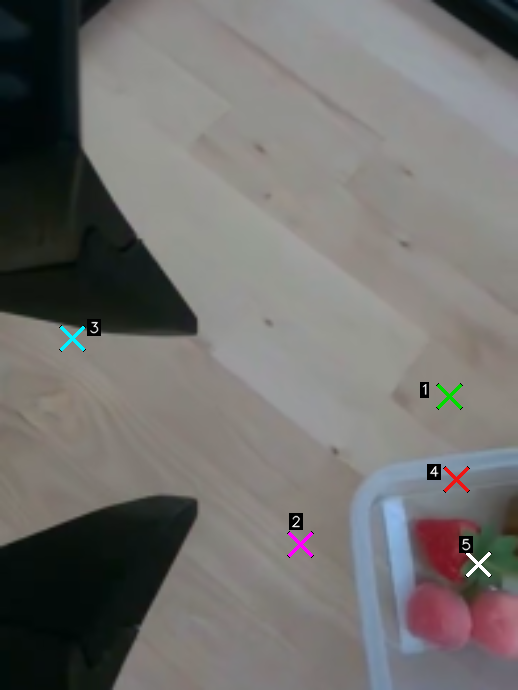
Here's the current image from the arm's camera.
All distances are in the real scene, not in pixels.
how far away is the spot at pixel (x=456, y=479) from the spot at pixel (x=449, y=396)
about 5 cm
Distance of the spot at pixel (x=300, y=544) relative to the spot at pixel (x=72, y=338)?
about 17 cm
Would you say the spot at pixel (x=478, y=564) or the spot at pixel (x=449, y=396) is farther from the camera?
the spot at pixel (x=449, y=396)
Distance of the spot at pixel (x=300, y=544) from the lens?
about 25 cm
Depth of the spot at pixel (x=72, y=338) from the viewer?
about 27 cm
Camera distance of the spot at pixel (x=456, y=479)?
about 26 cm
